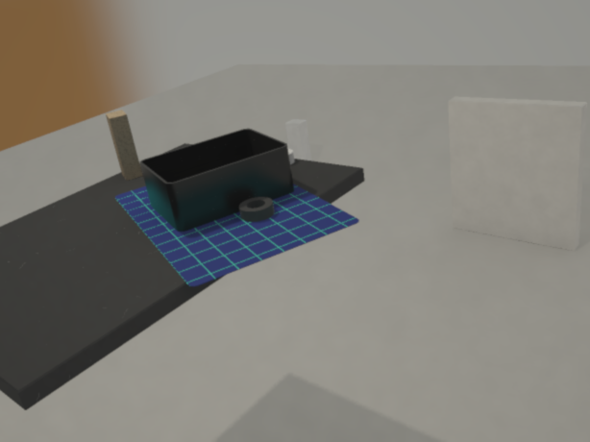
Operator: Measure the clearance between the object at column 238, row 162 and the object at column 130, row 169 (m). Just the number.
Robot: 0.167
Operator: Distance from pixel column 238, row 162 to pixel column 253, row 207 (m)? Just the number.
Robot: 0.079
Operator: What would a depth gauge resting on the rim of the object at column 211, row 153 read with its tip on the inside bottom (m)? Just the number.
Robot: 0.082
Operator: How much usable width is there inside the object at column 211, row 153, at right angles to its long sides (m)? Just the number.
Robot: 0.160
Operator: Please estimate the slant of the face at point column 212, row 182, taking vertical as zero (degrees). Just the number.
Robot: 0
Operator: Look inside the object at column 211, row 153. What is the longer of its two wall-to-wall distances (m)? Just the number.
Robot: 0.218
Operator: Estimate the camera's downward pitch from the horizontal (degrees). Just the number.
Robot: 25
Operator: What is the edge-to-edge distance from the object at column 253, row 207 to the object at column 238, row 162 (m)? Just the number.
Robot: 0.006
